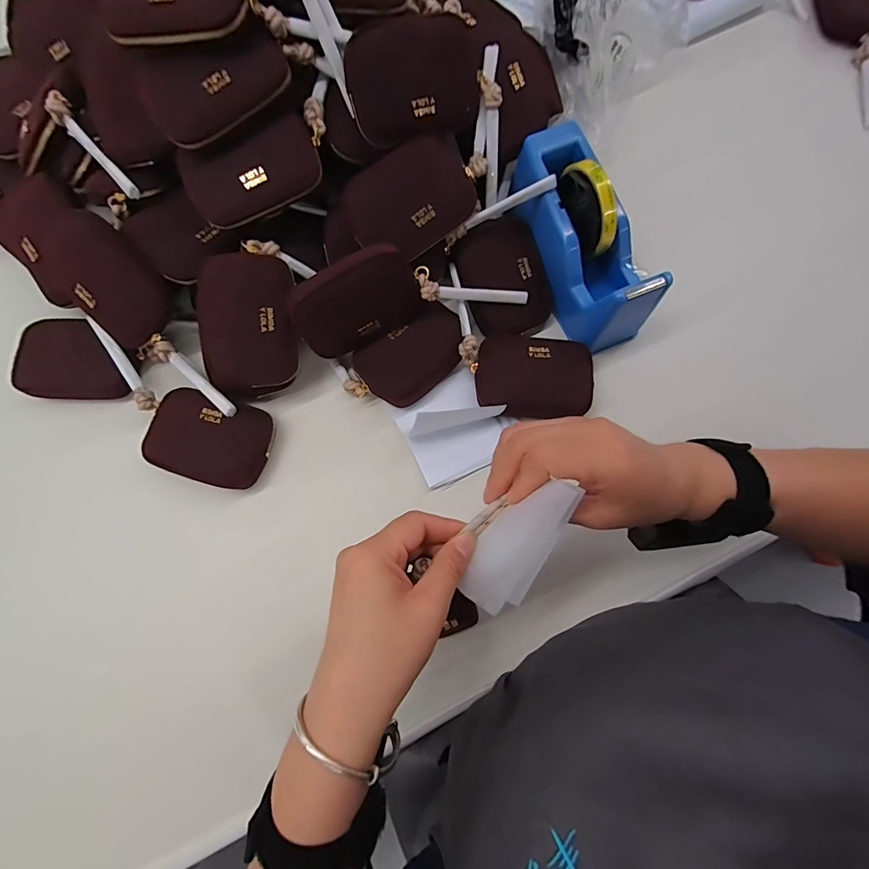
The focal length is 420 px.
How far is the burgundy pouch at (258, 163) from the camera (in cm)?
36.9
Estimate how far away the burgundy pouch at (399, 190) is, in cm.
38.4
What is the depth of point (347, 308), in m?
0.388
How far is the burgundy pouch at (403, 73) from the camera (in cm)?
37.3
